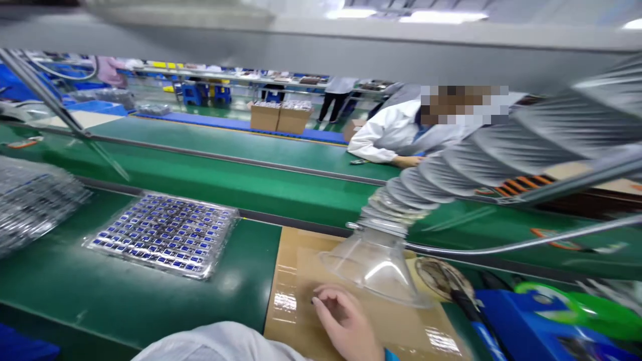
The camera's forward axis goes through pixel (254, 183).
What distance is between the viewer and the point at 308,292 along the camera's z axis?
36.7 centimetres

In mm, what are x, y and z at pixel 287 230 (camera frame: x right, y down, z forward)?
(97, 181, 466)

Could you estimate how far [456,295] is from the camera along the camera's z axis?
0.316 meters

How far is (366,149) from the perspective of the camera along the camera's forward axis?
0.866 metres

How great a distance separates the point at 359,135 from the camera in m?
0.864

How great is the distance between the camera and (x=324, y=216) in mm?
519

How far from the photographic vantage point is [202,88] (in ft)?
14.858

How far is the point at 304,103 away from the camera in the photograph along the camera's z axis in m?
2.335

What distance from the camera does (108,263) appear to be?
1.207 feet

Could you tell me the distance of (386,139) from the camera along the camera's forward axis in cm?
84.1
